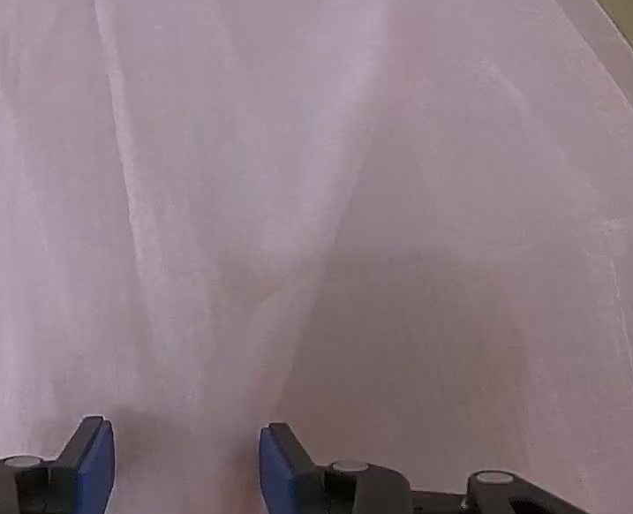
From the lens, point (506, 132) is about 27 centimetres away.
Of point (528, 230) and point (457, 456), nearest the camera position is point (457, 456).
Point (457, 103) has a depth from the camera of 27 centimetres.
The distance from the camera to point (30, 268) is 18 centimetres.
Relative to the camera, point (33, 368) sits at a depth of 17 centimetres.
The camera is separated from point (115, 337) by 18 centimetres.
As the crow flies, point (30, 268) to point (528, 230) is 17 centimetres.
